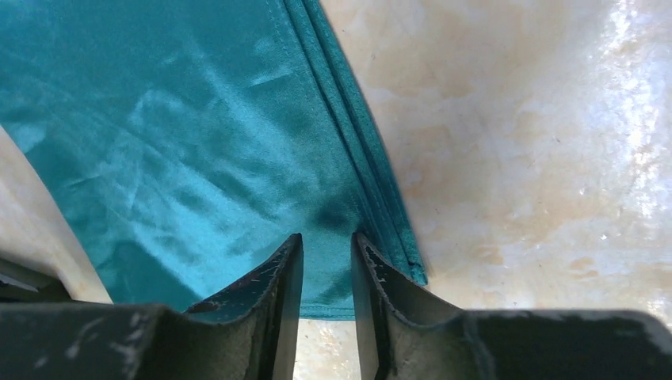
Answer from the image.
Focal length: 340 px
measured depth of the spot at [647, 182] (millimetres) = 96
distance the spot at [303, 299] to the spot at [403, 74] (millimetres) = 125
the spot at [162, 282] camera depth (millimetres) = 243
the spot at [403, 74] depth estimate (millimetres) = 113
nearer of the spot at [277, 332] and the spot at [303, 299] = spot at [277, 332]
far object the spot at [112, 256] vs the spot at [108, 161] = spot at [112, 256]
